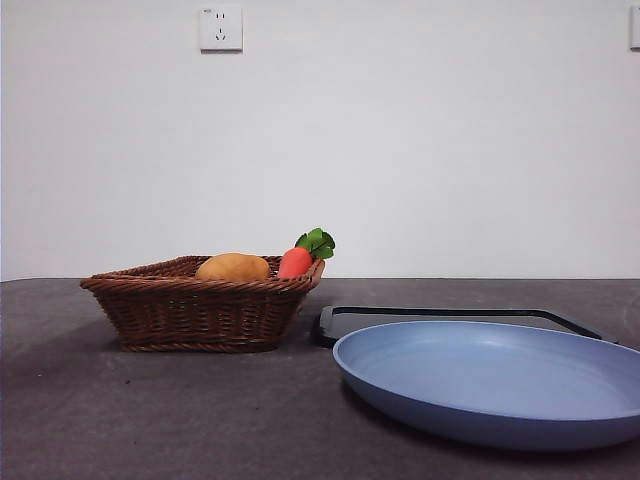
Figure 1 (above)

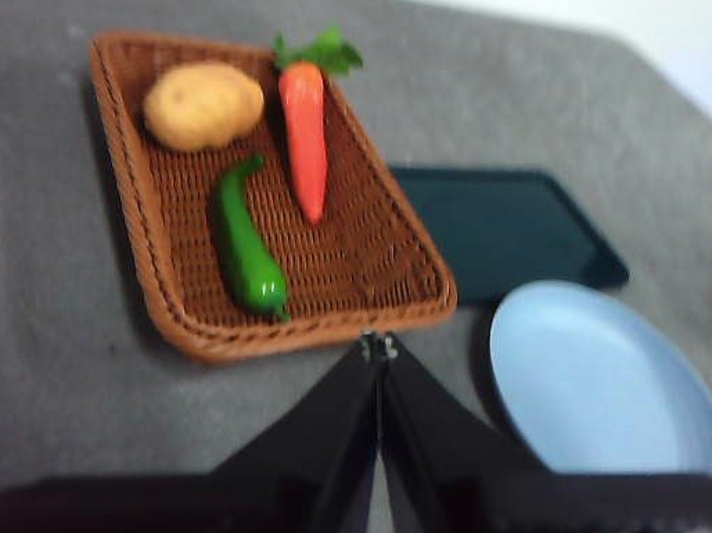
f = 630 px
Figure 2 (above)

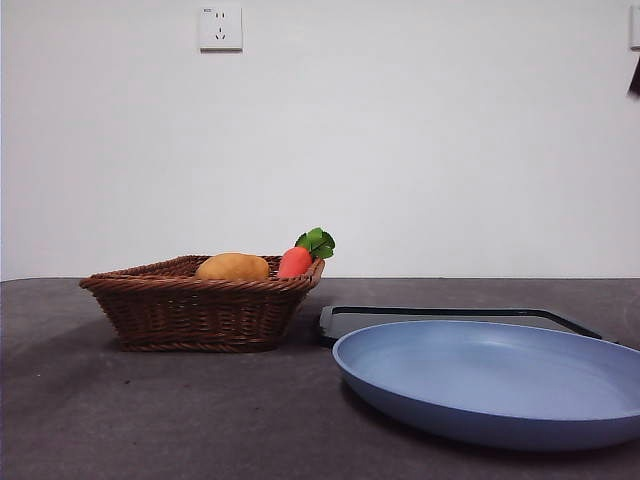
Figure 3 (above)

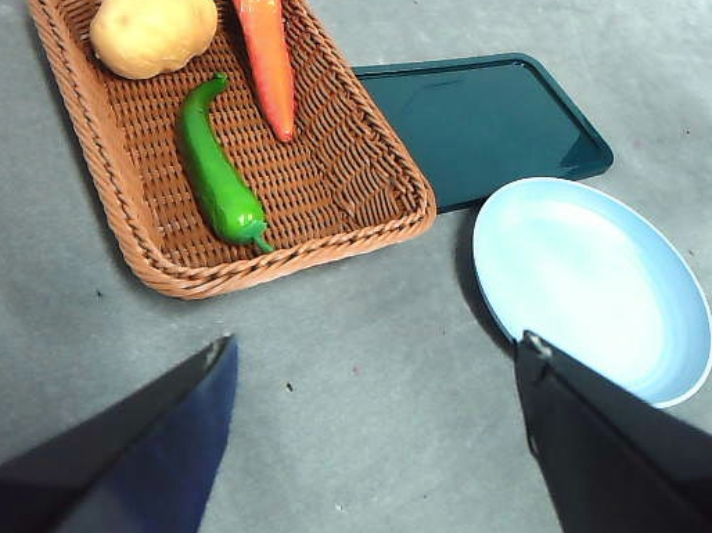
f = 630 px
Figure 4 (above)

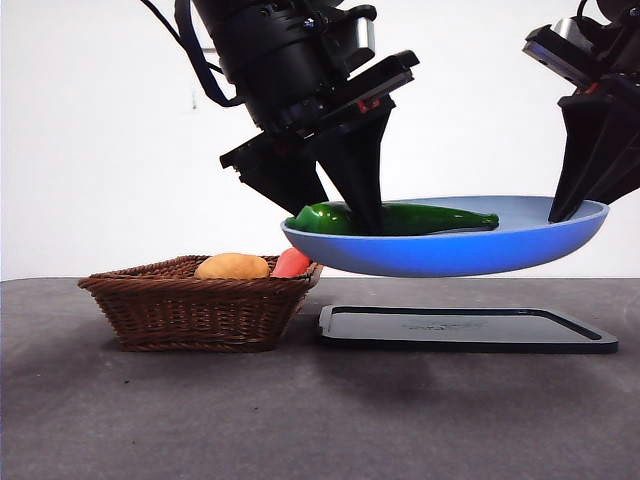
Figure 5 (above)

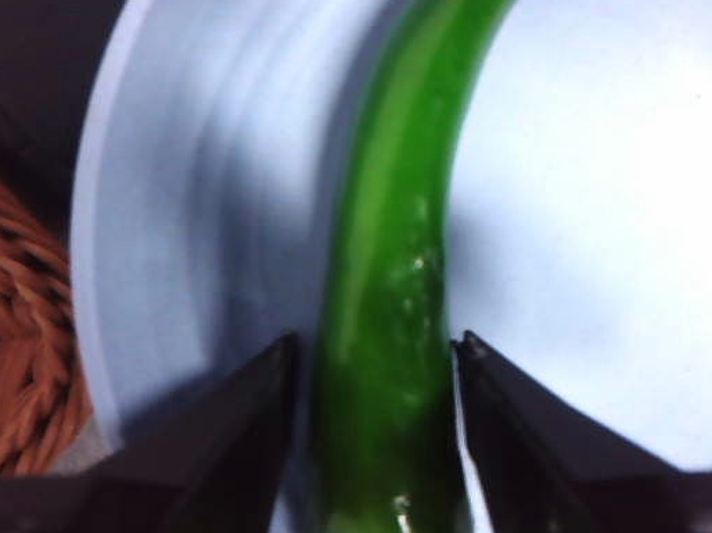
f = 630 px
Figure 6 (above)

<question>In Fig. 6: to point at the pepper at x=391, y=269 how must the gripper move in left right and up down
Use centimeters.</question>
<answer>0.2cm to the right and 2.5cm up.</answer>
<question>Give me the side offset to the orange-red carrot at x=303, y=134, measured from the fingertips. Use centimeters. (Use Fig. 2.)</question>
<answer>5.9cm to the left.</answer>
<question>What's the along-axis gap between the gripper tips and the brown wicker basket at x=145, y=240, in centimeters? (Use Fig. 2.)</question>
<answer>21.0cm.</answer>
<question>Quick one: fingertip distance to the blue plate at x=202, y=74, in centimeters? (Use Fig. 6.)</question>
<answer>6.6cm.</answer>
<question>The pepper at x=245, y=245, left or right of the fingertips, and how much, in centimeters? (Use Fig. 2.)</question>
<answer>8.5cm to the left.</answer>
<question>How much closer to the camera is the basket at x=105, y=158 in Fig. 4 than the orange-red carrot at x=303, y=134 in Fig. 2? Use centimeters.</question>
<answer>14.1cm.</answer>
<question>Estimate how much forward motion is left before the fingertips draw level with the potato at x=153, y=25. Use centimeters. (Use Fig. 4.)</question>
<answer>33.6cm.</answer>
